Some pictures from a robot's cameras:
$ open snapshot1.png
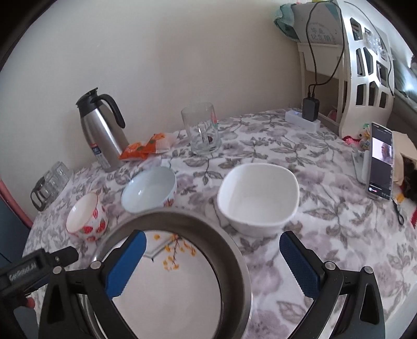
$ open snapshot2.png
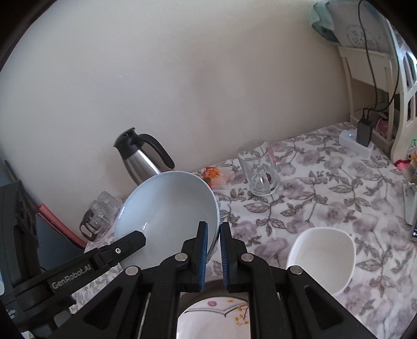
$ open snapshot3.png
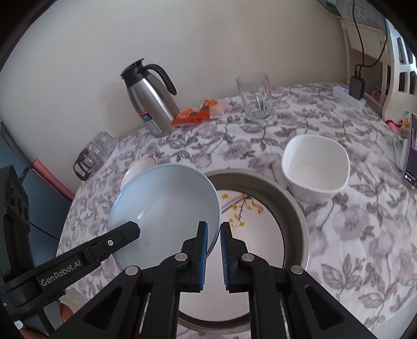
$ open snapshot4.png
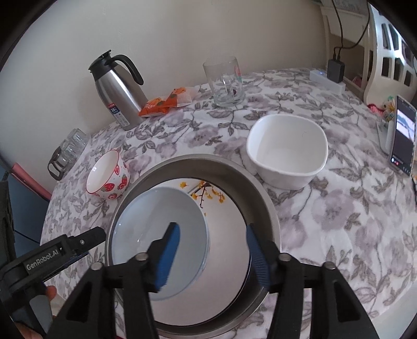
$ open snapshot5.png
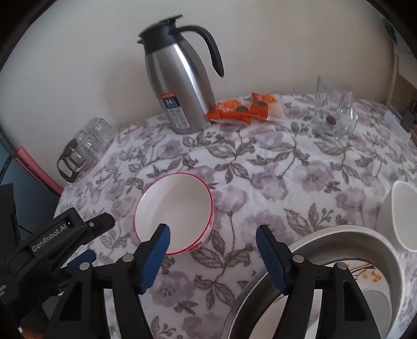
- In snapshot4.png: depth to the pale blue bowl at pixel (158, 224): 7in
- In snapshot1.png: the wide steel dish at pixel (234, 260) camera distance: 6in
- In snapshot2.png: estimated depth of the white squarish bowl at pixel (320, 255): 8in
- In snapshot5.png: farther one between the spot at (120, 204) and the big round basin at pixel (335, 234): The spot at (120, 204)
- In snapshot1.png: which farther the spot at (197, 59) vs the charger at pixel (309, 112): The spot at (197, 59)
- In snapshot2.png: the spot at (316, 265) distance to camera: 8in
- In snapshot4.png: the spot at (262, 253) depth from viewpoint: 3in
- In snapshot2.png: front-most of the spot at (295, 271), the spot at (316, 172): The spot at (295, 271)
